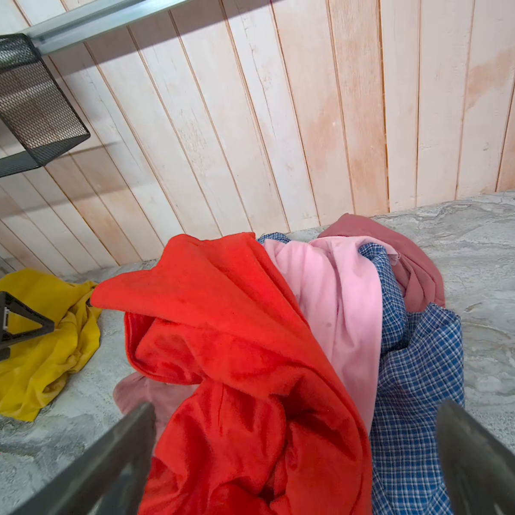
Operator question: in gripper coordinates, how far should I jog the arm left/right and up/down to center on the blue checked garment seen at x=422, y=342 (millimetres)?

Right: 106 millimetres, then down: 81 millimetres.

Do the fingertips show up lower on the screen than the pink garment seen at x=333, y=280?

Yes.

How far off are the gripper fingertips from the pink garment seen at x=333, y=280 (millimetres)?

222 millimetres.

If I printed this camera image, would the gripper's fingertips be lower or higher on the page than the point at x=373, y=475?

Higher.

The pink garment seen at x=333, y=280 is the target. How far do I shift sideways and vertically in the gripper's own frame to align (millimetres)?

Right: 42 millimetres, then down: 78 millimetres.

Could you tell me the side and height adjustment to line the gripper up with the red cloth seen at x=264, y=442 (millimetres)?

Left: 20 millimetres, then down: 105 millimetres.

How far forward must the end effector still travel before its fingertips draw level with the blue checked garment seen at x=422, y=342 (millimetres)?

118 millimetres.

